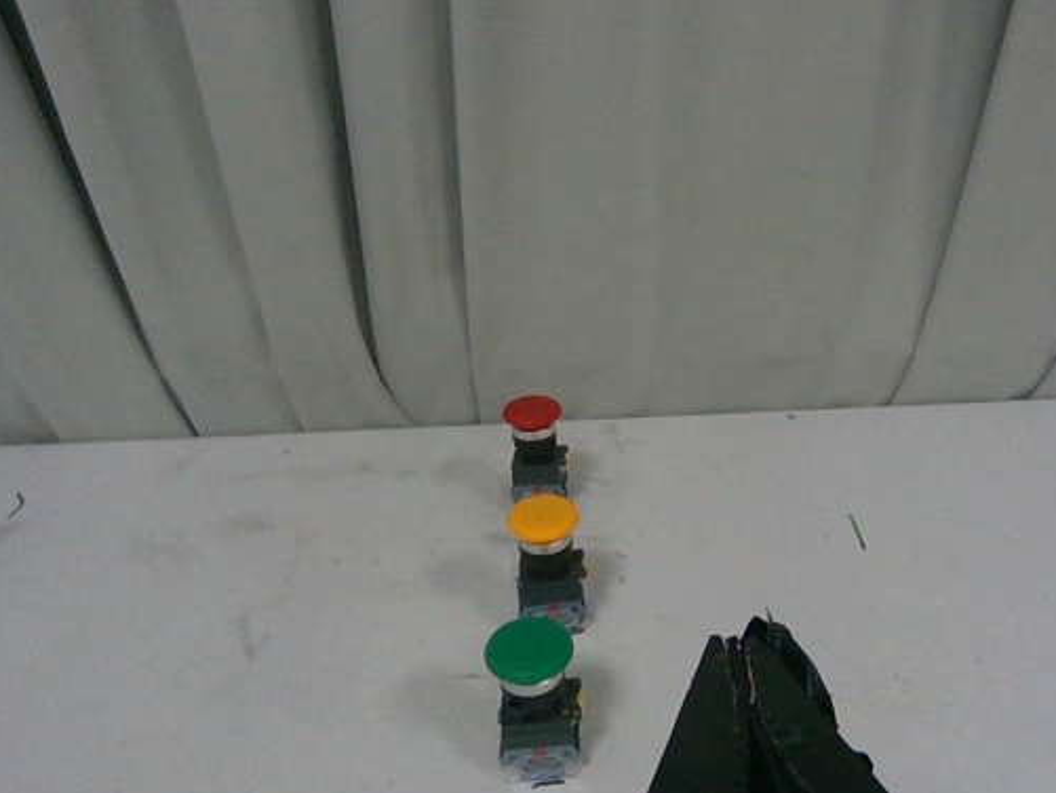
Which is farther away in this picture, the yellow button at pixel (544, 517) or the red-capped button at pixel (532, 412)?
the red-capped button
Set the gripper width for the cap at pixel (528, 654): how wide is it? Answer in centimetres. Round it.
4 cm
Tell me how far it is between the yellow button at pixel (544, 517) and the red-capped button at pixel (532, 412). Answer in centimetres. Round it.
12 cm
